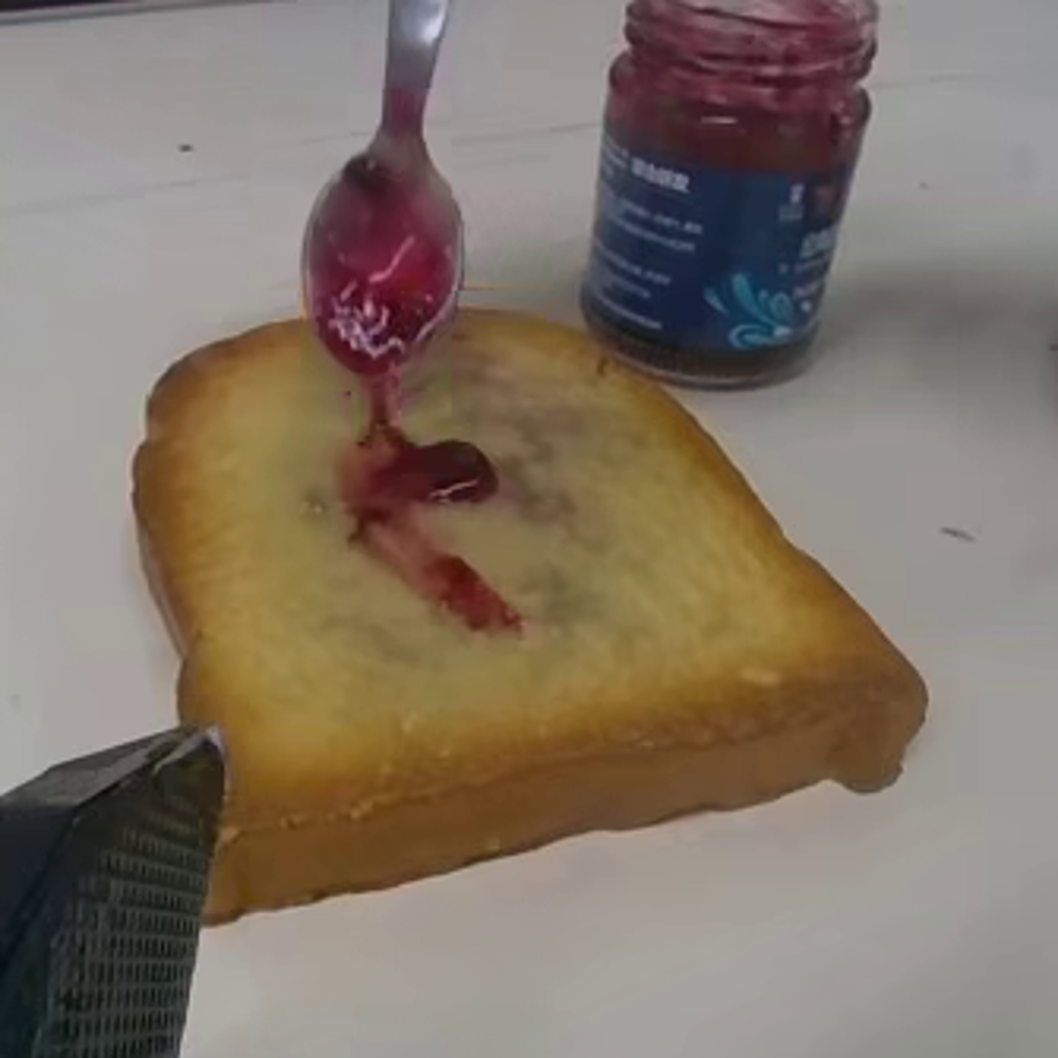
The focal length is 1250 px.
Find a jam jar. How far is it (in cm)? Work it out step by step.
Position in the image: (737, 105)
Endpoints: (602, 158), (846, 192)
Span in the image = √((846 - 602)² + (192 - 158)²) = 246 px
Physical span ≈ 5.4 cm
Distance from the camera = focal length · physical span / span in the image = 1250 · 5.4 / 246 = 27.4 cm
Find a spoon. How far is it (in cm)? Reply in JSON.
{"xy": [380, 257], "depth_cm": 21.5}
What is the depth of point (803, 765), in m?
0.194
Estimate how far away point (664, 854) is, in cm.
18.5
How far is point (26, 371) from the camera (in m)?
0.269
